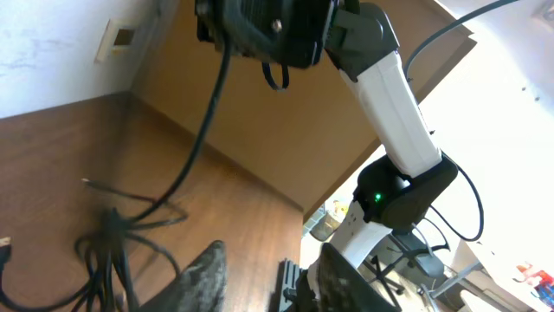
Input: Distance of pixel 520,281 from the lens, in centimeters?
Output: 242.0
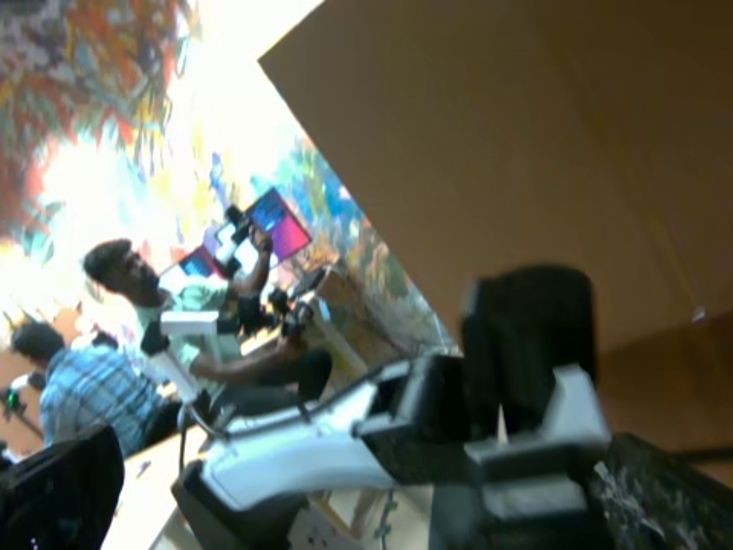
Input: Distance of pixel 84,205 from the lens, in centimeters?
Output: 295.4
